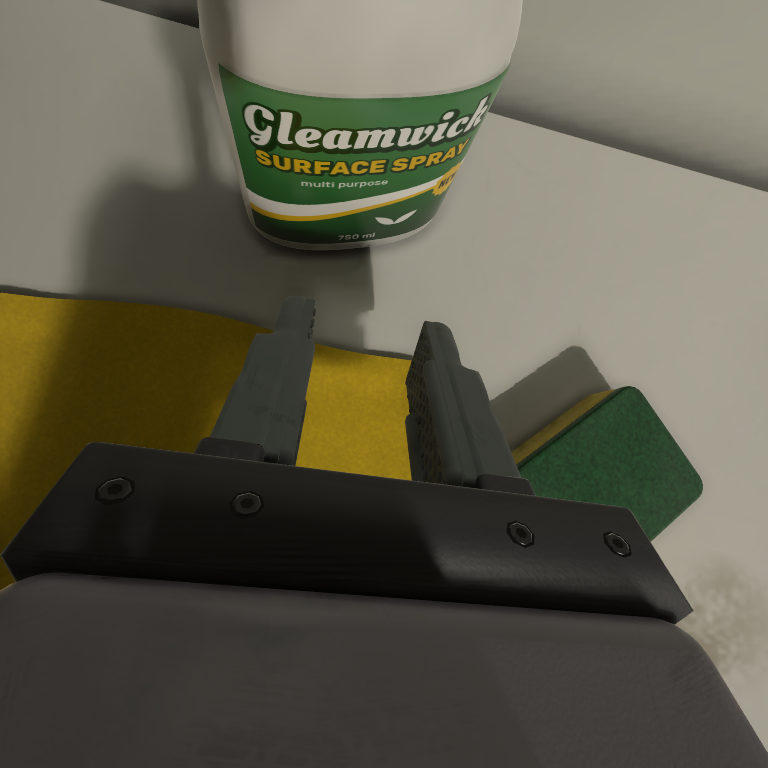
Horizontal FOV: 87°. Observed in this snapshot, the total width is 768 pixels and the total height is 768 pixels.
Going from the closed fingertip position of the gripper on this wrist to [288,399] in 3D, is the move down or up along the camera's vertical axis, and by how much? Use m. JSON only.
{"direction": "down", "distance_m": 0.019}

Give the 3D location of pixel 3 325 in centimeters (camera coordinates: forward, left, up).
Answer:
(18.5, 17.3, 2.7)

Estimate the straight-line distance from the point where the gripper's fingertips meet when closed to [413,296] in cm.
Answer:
8.6

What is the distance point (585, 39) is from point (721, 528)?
28.5 centimetres

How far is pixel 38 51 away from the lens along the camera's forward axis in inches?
8.52

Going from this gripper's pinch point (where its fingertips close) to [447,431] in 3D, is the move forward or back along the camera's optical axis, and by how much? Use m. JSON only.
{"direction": "back", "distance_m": 0.053}

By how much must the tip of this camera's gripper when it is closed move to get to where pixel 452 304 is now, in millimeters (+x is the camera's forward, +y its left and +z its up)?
(78, -47, 30)

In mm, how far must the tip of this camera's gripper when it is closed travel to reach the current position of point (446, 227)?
124

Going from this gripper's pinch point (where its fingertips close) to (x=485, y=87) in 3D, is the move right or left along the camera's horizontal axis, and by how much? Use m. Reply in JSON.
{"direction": "right", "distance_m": 0.043}

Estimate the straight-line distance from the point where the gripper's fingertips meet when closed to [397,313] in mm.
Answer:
77

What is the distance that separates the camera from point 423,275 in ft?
0.76

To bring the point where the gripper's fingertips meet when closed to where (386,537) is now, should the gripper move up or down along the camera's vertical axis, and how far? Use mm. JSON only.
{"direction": "down", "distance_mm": 38}

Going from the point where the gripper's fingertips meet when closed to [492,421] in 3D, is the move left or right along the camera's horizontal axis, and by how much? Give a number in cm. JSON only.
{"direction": "right", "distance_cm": 3.6}

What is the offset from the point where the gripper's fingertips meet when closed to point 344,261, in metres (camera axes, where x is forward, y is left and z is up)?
(0.072, 0.014, 0.052)

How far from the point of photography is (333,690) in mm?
43

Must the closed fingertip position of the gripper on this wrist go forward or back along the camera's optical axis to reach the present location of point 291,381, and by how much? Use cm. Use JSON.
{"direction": "back", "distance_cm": 5.1}

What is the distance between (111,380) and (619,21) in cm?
31.4

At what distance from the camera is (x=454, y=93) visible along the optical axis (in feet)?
0.44

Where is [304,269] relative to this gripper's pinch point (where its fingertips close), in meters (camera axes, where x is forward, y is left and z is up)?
(0.067, 0.035, 0.046)

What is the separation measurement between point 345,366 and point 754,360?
0.26m
